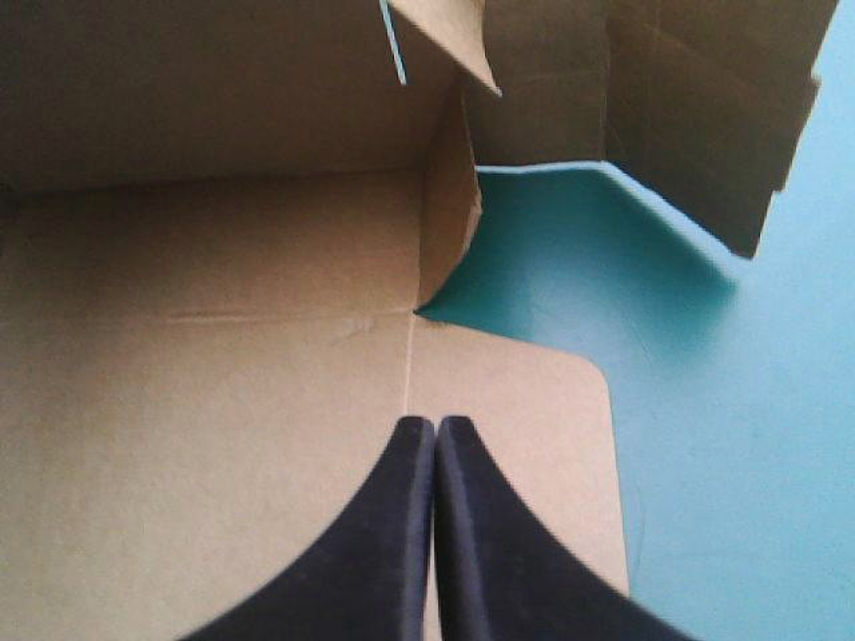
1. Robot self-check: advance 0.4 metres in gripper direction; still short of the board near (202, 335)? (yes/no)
no
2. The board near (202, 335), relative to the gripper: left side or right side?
left
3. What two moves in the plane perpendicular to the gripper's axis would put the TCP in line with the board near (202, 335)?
0.123 metres to the left and 0.077 metres down
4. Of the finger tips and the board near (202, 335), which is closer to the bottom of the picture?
the finger tips
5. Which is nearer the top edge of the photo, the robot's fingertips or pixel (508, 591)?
the robot's fingertips
